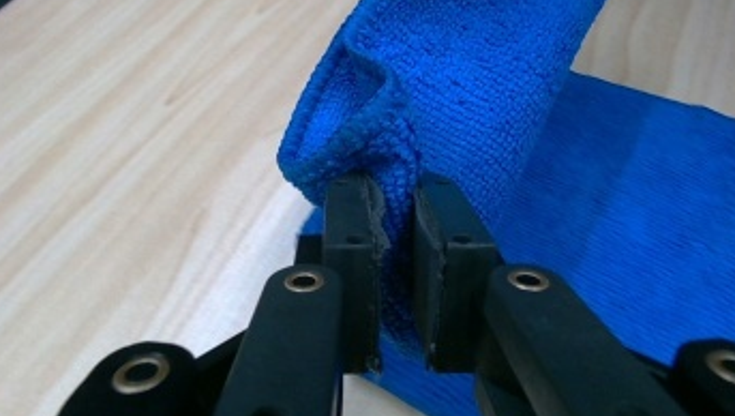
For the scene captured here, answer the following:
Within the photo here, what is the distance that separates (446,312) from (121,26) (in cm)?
28.6

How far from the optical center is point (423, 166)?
105mm

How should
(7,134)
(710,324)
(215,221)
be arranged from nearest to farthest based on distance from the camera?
(710,324)
(215,221)
(7,134)

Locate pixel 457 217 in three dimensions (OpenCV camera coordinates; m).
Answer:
(0.016, 0.002, 0.085)

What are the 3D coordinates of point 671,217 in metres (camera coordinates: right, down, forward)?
(0.104, 0.003, 0.161)

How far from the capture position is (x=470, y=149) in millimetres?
108

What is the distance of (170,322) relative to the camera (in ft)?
0.559

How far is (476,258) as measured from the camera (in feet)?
0.252

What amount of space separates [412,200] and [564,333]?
0.044 metres

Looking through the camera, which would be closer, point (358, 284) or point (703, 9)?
point (358, 284)

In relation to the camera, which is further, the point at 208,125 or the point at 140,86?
the point at 140,86

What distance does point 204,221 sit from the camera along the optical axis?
0.632 feet

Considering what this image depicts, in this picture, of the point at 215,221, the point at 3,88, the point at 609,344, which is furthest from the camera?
the point at 3,88

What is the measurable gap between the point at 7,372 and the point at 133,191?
8.5cm

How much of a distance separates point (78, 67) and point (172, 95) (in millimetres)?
74

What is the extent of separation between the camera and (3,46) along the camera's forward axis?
287 mm

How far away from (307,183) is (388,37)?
3.8cm

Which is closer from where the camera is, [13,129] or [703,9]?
[703,9]

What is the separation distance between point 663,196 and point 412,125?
0.391ft

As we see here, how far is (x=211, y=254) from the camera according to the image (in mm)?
184

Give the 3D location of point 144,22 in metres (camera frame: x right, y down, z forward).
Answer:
(-0.133, -0.111, 0.277)

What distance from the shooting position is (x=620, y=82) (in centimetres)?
20.0

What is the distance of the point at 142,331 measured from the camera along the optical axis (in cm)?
17.0
